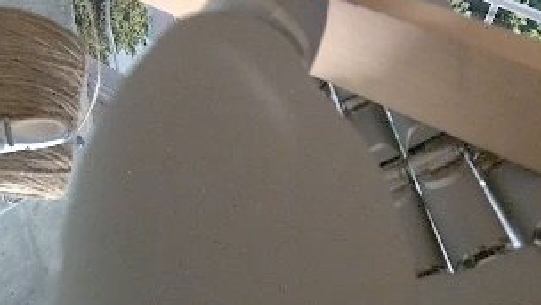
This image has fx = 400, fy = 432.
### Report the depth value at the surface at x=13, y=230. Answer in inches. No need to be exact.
Approx. 48 inches.

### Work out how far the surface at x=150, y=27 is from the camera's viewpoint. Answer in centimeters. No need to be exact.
Approx. 88 centimeters.

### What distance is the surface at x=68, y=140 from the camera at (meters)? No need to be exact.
Approx. 0.29 meters.

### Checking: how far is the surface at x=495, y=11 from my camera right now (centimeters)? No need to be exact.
Approx. 47 centimeters.

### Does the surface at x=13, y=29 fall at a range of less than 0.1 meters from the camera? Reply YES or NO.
NO.

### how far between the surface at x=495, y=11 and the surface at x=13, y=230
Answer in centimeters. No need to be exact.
Approx. 126 centimeters.

